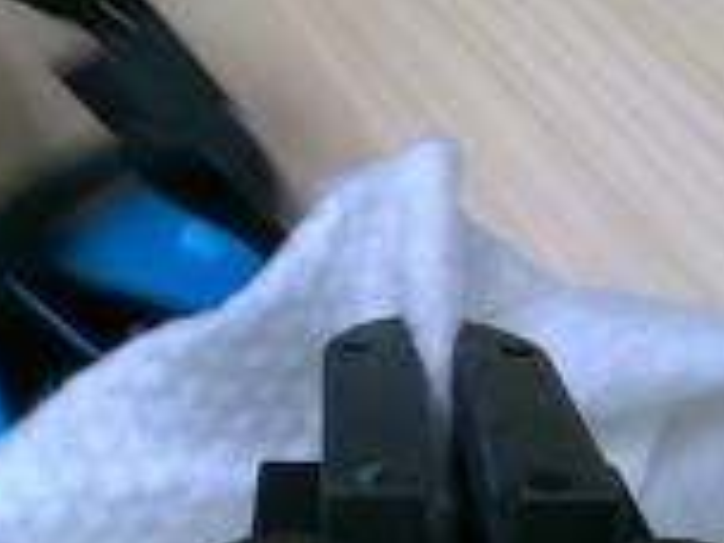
1. From where this photo was taken, how far away is pixel [612, 73]?
By my estimate, pixel [612, 73] is 19.6 cm from the camera.
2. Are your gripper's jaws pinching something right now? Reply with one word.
Yes
3. Which one is farther, camera-wise: pixel [502, 502] or the white wipe at [197, 473]?
Between pixel [502, 502] and the white wipe at [197, 473], the object deeper in the scene is the white wipe at [197, 473].
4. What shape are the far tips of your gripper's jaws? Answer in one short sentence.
The tips of the jaws are rounded.
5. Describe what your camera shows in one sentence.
Two dark gripper jaws pinch a white textured cloth above a pale wood-grain surface, with a blurry black and blue object at the left.
6. I want the depth gap: how far behind pixel [7, 197] is pixel [673, 273]?
The difference in camera distance, pixel [673, 273] minus pixel [7, 197], is 2.7 cm.
